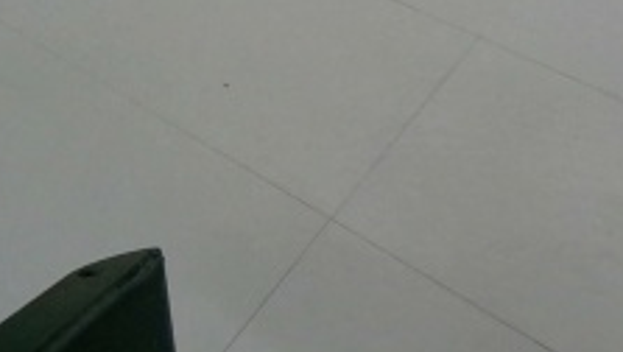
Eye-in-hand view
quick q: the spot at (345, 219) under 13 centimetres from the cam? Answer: No
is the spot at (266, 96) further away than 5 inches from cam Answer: Yes
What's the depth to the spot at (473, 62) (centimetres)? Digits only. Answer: 22.6
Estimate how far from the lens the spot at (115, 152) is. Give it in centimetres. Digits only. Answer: 23.6
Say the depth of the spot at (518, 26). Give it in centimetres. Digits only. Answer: 23.1
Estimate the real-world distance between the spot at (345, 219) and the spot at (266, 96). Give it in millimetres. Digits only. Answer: 62
